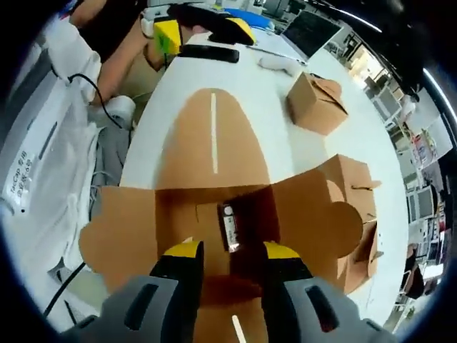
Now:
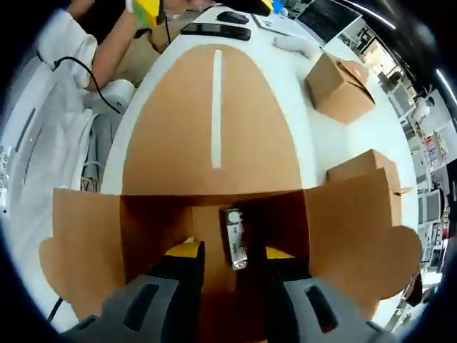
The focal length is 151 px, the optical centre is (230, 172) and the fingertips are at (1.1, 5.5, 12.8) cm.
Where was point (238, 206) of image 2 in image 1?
[230, 202]
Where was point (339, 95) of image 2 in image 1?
[315, 111]
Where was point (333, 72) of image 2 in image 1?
[309, 91]
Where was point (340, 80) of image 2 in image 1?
[313, 98]
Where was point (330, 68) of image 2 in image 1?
[306, 88]
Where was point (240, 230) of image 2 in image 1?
[233, 220]
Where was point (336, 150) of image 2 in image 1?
[315, 159]
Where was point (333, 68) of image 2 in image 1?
[308, 88]
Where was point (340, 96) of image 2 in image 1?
[315, 111]
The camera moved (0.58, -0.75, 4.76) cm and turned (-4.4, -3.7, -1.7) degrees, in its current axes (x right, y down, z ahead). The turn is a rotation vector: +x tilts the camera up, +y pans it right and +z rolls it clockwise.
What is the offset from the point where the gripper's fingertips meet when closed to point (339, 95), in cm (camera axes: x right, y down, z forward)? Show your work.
In image 1: (315, 111)
Lens distortion: too large to triangulate
Estimated depth ≈ 16.0 cm
Right of the camera ≈ 16.3 cm
Down from the camera ≈ -11.6 cm
From the fingertips = (right, down, depth) - fingertips = (16.3, -11.6, 16.0) - (1.1, 5.5, 12.8) = (15.2, -17.1, 3.2) cm
Between the fingers? no
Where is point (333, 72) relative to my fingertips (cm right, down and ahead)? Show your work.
In image 1: (309, 91)
Lens distortion: too large to triangulate
Estimated depth ≈ 15.0 cm
Right of the camera ≈ 15.6 cm
Down from the camera ≈ -15.2 cm
From the fingertips = (right, down, depth) - fingertips = (15.6, -15.2, 15.0) - (1.1, 5.5, 12.8) = (14.5, -20.7, 2.2) cm
Between the fingers? no
